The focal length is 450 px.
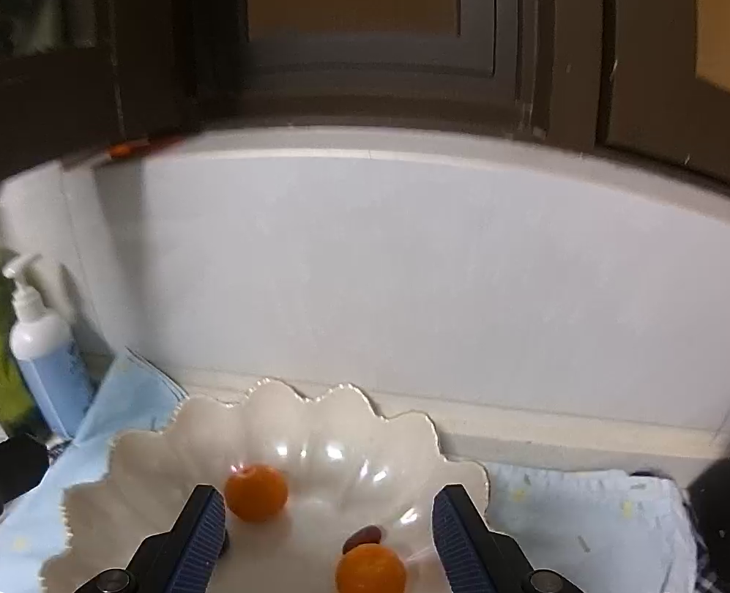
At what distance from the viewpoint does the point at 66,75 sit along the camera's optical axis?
8.17 inches

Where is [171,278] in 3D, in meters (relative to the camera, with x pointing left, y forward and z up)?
(0.150, 0.333, 0.018)

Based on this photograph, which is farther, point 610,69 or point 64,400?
point 64,400

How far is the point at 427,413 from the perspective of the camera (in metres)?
0.348

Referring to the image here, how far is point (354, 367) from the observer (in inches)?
13.61

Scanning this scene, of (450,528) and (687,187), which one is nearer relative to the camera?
(450,528)

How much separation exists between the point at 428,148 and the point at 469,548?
0.245 m

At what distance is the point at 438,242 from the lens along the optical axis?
289 millimetres

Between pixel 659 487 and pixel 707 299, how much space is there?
150mm

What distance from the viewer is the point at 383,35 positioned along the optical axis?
363 mm

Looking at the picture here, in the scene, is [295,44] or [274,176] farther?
[295,44]

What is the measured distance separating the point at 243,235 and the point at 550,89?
249 mm

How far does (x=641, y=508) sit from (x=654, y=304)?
0.156 meters

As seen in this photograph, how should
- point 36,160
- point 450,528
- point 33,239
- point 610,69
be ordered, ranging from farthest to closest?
1. point 33,239
2. point 610,69
3. point 36,160
4. point 450,528

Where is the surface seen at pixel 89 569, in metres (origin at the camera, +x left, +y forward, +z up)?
(0.172, 0.205, -0.165)

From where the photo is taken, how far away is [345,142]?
286 mm

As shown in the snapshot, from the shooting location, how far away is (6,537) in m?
0.241

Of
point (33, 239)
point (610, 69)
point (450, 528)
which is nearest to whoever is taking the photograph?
point (450, 528)

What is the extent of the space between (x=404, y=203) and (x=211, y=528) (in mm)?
228

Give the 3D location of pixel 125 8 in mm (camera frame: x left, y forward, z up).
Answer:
(153, 230, 206)

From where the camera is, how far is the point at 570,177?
0.833 feet

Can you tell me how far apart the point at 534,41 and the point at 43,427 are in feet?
1.865

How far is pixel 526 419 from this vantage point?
0.338m
